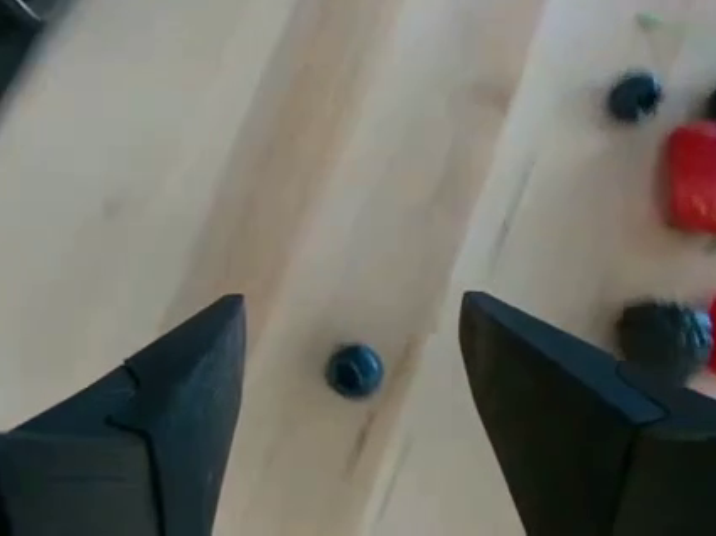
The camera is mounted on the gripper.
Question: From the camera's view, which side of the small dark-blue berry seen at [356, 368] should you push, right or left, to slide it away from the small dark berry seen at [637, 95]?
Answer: right

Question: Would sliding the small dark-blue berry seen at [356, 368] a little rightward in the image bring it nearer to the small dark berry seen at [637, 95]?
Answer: yes

